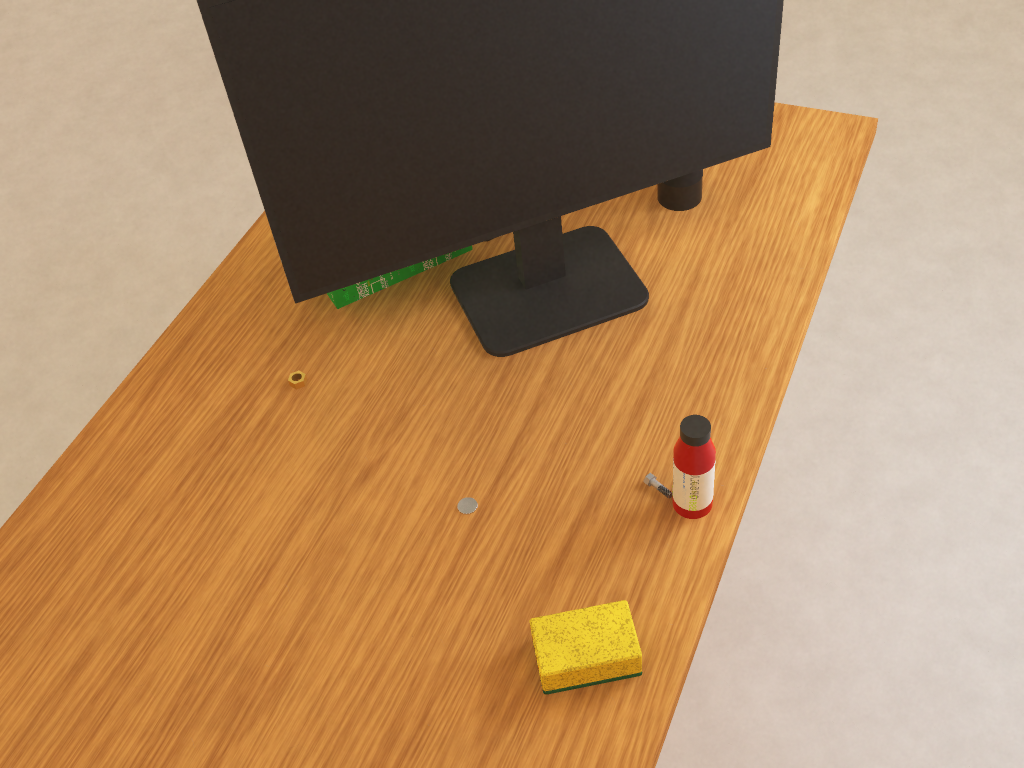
Next: the coin at pixel <467, 505> or the sponge at pixel <586, 647>, which is closer to the camera? the sponge
Along the viewing direction, how far away is the monitor at pixel <486, 136> (m)? 1.25m
Which is farther away in this picture, the surface at <596, 208> or the surface at <553, 650>? the surface at <596, 208>
Distance of the nut at pixel <295, 377> from the lens (m)? 1.39m
Tell me whether the surface at <470, 283> is closer to the camera than the surface at <158, 696>. True or false? false
Please verify whether the lens is less than 1m from the surface at <463, 306>. True or false? false
If I drew a straight line from the nut at pixel <295, 377> to the coin at pixel <467, 505>, how long would it be (m)? 0.30m
How far is the surface at <562, 525> from where the picture was taken (m)? 1.22m
